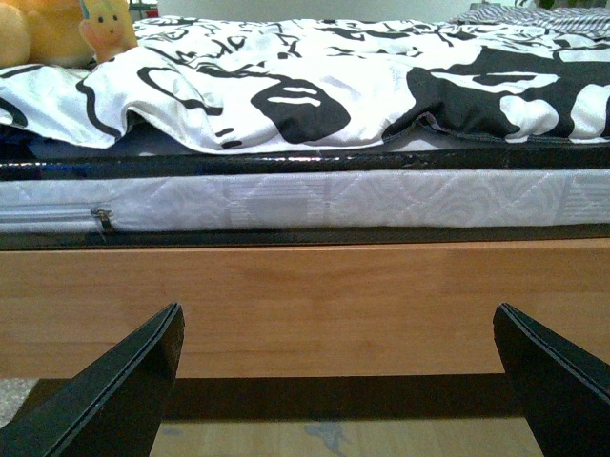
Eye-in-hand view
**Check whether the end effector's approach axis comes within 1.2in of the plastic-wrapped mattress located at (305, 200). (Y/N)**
N.

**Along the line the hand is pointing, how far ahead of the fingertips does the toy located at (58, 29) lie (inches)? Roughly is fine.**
12in.

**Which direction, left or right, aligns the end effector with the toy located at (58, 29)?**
Left.

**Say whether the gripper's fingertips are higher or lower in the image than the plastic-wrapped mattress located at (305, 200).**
Lower.

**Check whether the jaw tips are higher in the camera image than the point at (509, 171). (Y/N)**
N.

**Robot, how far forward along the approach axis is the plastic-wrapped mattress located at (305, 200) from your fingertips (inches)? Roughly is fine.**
8in.

